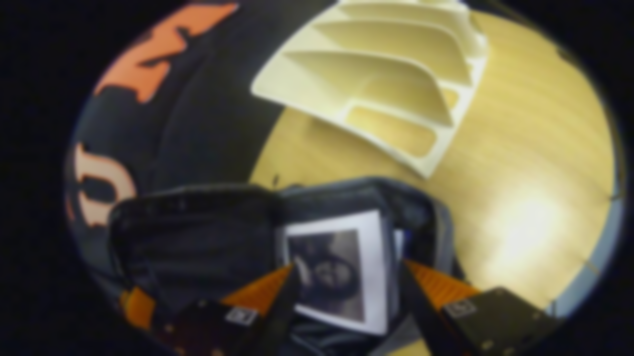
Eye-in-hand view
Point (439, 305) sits 5.7 centimeters from the camera.
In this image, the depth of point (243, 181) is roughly 63.9 centimeters.
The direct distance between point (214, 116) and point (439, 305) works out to 59.9 centimeters.
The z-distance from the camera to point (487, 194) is 15.4 centimeters.
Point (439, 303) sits 5.9 centimeters from the camera.
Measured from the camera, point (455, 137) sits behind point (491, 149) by 4.0 centimeters.
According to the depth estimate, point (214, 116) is 45.3 centimeters from the camera.
